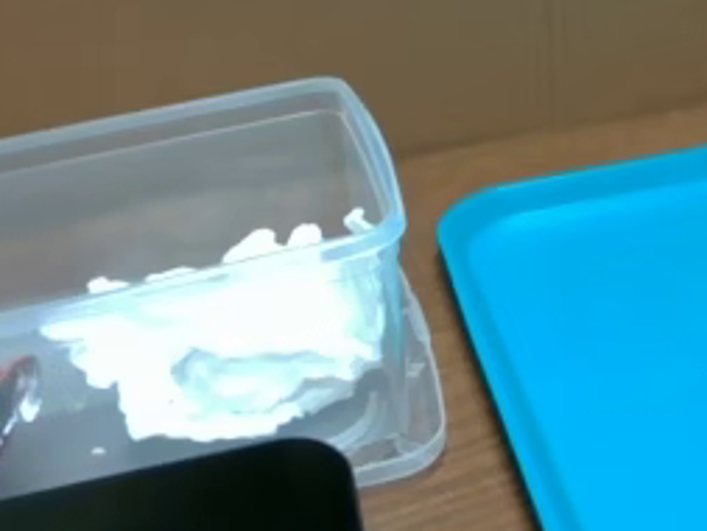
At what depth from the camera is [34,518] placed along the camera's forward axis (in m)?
0.315

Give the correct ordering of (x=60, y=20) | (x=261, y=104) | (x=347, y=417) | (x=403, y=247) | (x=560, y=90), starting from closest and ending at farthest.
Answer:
(x=347, y=417)
(x=261, y=104)
(x=403, y=247)
(x=60, y=20)
(x=560, y=90)

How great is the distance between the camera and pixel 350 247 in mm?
304

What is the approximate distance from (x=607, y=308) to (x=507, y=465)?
0.112 metres

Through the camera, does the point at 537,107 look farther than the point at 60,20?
Yes

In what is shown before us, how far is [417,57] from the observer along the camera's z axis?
59.7cm

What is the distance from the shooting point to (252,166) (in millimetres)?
470

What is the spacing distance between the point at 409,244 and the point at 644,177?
0.142 m

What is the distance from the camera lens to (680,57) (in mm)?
613

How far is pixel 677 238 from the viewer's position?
0.464 meters

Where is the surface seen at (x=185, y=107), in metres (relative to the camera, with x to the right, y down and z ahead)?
(-0.083, -0.079, 0.457)

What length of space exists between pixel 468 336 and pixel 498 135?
24.3cm

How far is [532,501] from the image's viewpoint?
1.079 ft

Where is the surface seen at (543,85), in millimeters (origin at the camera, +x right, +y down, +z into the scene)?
(131, -123, 613)

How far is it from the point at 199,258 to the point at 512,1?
0.872 feet

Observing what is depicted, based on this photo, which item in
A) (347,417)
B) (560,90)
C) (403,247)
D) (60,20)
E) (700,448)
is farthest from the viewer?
(560,90)

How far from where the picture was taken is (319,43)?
587mm

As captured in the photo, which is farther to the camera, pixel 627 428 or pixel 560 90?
pixel 560 90

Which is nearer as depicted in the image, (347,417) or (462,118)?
(347,417)

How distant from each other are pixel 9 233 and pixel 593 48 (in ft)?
1.262

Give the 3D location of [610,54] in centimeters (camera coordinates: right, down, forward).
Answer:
(17.6, -14.4, 60.7)

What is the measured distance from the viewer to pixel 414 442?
35.8 centimetres

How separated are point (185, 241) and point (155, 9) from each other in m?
0.171
